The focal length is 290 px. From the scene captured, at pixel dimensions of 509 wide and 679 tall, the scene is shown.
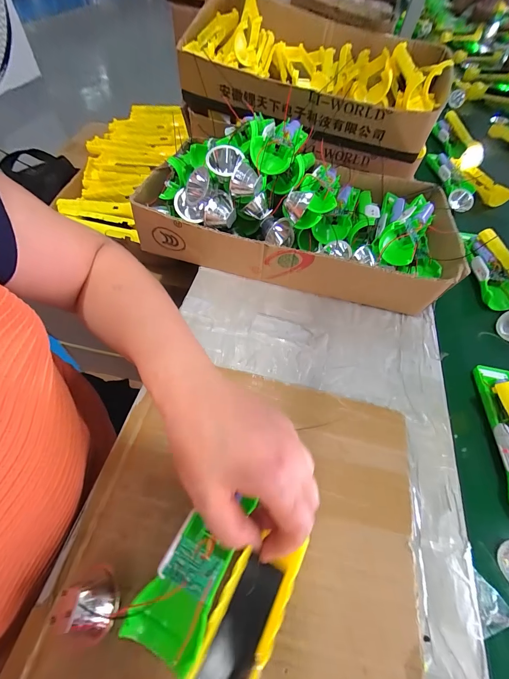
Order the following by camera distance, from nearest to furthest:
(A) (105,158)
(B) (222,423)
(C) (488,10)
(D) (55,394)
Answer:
(B) (222,423), (D) (55,394), (A) (105,158), (C) (488,10)

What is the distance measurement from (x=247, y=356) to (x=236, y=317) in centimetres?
6.2

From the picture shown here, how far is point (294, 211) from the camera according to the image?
0.34m

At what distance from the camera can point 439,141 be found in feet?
2.33

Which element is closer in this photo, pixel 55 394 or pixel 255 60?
pixel 55 394

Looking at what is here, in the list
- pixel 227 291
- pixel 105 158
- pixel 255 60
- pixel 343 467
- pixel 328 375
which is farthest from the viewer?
pixel 105 158

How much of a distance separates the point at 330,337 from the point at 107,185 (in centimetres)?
48.9

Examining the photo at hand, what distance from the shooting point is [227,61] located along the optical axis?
44.8cm

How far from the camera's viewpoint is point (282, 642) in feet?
0.69

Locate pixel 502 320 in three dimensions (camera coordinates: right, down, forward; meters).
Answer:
(0.346, -0.027, 0.410)

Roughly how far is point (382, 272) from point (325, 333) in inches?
3.84

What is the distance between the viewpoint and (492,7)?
1468mm

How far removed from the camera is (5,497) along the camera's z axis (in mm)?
181

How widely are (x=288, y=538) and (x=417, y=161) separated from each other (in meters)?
0.57

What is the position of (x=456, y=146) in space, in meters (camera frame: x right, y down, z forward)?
(0.464, -0.444, 0.674)

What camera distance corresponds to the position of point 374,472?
28.4cm

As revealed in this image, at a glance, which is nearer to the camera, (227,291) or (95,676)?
(95,676)

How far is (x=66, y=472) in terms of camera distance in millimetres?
218

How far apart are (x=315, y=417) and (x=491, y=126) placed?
3.200ft

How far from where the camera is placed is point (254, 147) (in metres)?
0.34

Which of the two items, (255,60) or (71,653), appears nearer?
(71,653)

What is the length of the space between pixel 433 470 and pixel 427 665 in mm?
143

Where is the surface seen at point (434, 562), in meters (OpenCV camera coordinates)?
(0.154, 0.192, 0.252)
